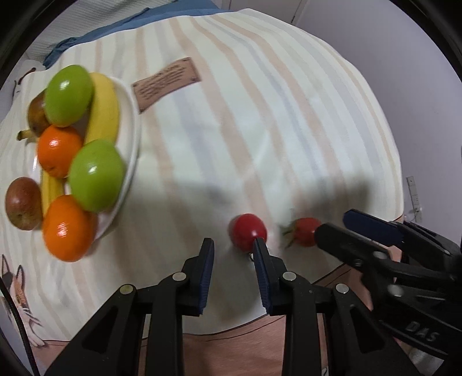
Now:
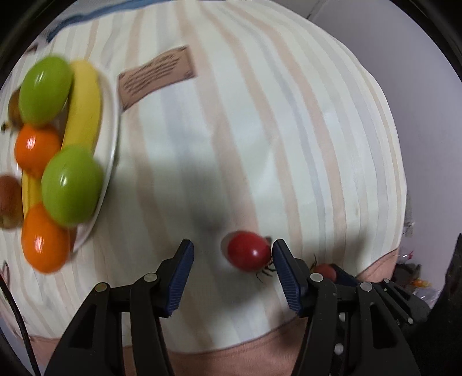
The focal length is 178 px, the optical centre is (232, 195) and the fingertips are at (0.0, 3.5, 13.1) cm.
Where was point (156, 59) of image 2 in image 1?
[164, 69]
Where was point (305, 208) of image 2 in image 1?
[303, 177]
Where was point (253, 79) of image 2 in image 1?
[247, 78]
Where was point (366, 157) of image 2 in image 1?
[352, 131]
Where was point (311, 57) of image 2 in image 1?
[294, 56]
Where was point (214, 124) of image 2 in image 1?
[221, 116]
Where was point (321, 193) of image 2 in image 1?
[316, 163]
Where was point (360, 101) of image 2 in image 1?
[341, 85]
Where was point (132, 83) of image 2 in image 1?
[146, 89]
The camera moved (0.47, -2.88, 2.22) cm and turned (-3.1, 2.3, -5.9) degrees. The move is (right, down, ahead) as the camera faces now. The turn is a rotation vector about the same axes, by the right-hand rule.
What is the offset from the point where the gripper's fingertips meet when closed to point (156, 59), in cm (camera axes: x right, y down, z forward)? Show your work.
Same point in image 1: (164, 69)
Lens distortion: too large to triangulate
Depth by eye ≈ 12.7 cm
Right of the camera ≈ -7.6 cm
Down from the camera ≈ -13.6 cm
Offset = (right, down, depth) - fingertips = (-7.6, -13.6, 12.7) - (0.0, 3.5, 13.1) = (-7.6, -17.1, -0.4) cm
Between the fingers? no
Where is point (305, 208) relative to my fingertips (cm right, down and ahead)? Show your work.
Same point in image 1: (303, 177)
Lens distortion: too large to triangulate
Depth by eye ≈ 13.5 cm
Right of the camera ≈ 5.9 cm
Down from the camera ≈ 1.1 cm
Offset = (right, down, depth) - fingertips = (5.9, 1.1, 13.5) - (0.0, 3.5, 13.1) = (5.9, -2.4, 0.4) cm
Between the fingers? no
